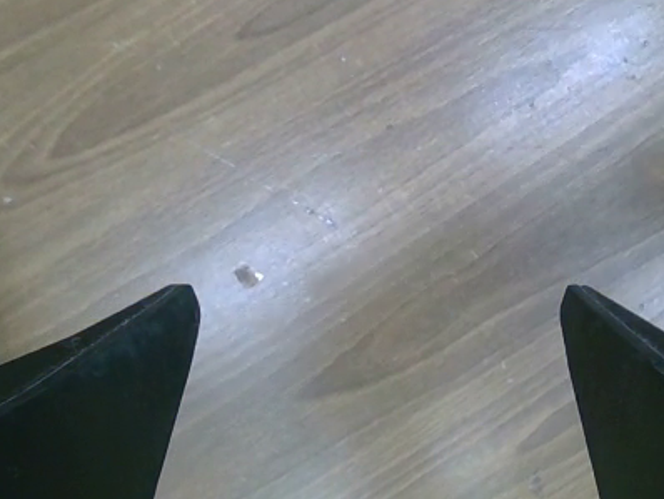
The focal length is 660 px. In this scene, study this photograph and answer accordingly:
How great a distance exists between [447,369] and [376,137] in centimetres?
10.5

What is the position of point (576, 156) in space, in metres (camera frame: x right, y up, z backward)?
(0.106, 0.041, -0.273)

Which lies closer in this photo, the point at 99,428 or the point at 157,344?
the point at 99,428

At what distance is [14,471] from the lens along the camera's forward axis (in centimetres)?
8.8

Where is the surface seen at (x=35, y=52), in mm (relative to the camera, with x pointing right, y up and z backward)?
(-128, 86, -296)

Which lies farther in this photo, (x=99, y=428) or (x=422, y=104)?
(x=422, y=104)

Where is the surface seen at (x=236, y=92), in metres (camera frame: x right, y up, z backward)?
(-0.041, 0.068, -0.287)

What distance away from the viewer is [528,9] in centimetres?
27.4

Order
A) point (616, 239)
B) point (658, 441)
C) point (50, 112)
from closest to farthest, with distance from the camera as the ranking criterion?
point (658, 441)
point (616, 239)
point (50, 112)

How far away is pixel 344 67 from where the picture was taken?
0.926 feet

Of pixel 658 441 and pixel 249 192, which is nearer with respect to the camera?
pixel 658 441

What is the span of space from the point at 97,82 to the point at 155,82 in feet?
0.084

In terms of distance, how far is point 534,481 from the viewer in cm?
27.6

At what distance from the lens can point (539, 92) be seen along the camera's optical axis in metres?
0.274

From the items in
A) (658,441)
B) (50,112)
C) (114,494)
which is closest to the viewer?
(658,441)

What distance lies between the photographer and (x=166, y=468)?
0.958 ft

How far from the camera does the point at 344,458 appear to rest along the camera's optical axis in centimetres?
28.4

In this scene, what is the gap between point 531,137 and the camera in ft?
0.900

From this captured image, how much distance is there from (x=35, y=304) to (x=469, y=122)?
0.666 feet

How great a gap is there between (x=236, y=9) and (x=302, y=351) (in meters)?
0.151

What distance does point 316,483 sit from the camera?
0.286 metres

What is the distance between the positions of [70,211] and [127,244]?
0.029 m

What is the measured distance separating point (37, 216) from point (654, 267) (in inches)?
10.57
